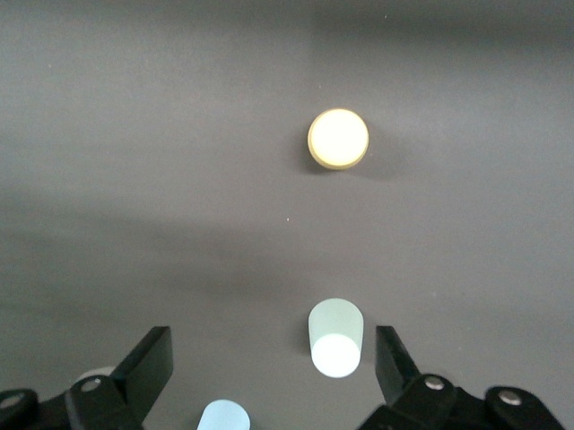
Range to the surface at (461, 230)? 44.1 centimetres.
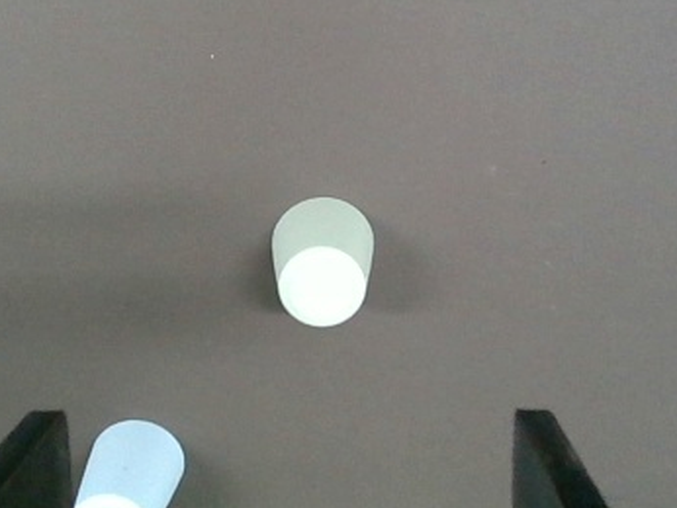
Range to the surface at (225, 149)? 54.7 centimetres.
